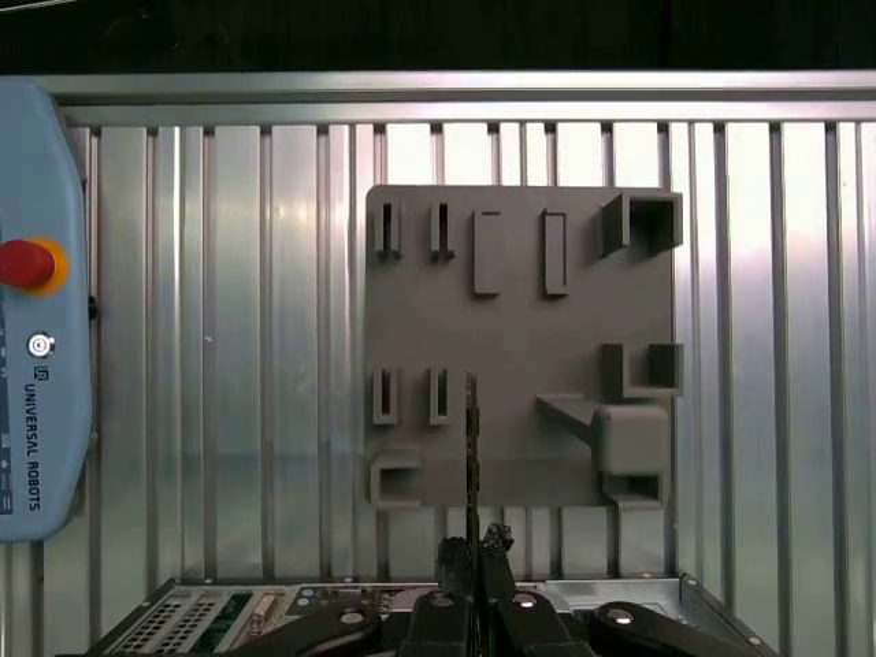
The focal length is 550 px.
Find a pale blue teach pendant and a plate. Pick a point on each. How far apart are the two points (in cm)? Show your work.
Pale blue teach pendant: at (41, 315), depth ≈ 33.5 cm
Plate: at (548, 330), depth ≈ 36.5 cm
Gap across the image ≈ 32.2 cm
Depth gap = 36.5 - 33.5 = 3.0 cm
Straight-line distance = √(gap across the image² + depth gap²) = √(32.2² + 3.0²) = 32.3 cm
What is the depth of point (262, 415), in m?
0.369
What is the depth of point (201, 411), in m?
0.369
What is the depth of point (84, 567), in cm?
36.6
